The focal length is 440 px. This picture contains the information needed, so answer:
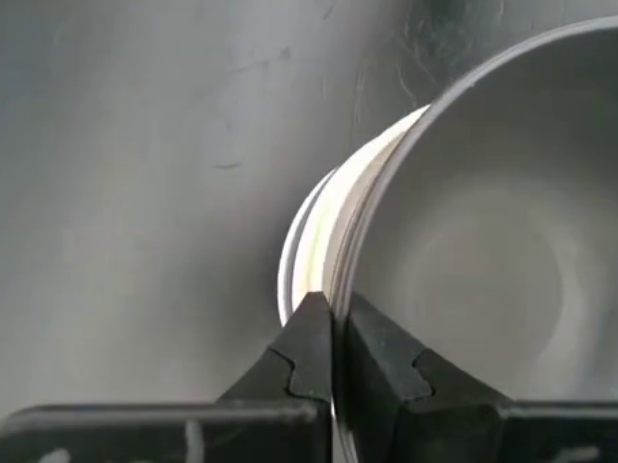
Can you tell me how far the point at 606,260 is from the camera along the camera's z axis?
15.0 cm

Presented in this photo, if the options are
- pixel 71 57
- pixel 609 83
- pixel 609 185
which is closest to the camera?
pixel 609 83

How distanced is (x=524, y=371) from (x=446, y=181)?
72 millimetres

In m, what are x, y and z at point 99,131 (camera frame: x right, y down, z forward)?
(-0.124, -0.060, 0.256)

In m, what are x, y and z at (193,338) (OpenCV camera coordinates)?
(-0.070, 0.065, 0.264)

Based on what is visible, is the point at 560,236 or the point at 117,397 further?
the point at 117,397

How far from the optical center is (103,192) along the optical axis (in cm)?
25.6

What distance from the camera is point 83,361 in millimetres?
252

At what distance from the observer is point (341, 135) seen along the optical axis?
0.285 metres

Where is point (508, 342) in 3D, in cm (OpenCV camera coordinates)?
(6.6, 3.7, 14.7)

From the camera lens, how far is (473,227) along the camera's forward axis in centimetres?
14.3

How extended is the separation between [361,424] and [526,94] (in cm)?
9.6

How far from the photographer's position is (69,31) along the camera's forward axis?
0.835ft

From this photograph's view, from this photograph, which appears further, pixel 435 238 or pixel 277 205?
pixel 277 205

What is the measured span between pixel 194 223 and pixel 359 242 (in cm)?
18.6

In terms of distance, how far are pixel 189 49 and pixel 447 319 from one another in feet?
0.728

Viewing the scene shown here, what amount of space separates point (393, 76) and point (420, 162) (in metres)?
0.189

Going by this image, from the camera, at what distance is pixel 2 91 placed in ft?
0.809

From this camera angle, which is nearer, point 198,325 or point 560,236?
point 560,236

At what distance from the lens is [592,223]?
148mm

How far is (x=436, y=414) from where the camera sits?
0.166ft

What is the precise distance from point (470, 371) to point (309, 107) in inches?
7.58

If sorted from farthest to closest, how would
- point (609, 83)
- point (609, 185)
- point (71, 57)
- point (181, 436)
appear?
point (71, 57), point (609, 185), point (609, 83), point (181, 436)
